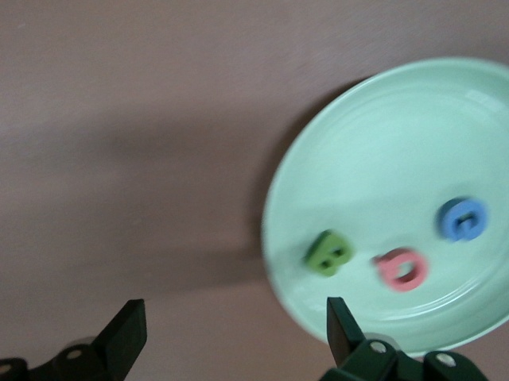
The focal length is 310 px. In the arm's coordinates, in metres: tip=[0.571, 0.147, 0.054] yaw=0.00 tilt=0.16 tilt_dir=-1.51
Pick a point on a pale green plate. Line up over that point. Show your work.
Pale green plate: at (414, 139)
Where the gripper would land: (239, 253)
Gap right in the picture ≈ 0.115 m
Gap up in the picture ≈ 0.080 m
Picture right, in the arm's axes = (cos(yaw), sin(yaw)) = (cos(0.00), sin(0.00)) = (1.000, 0.000)
Picture up, in the arm's axes = (-sin(yaw), cos(yaw)) = (0.000, 1.000)
Move = gap right × picture right + gap up × picture up = 0.115 × (1.000, 0.000) + 0.080 × (0.000, 1.000) = (0.115, 0.080) m
New position = tip + move = (0.571, 0.147) + (0.115, 0.080) = (0.686, 0.227) m
Length of the move = √(0.115² + 0.080²) = 0.140 m
Lined up already (within 0.02 m)? 0.140 ≥ 0.02, so no
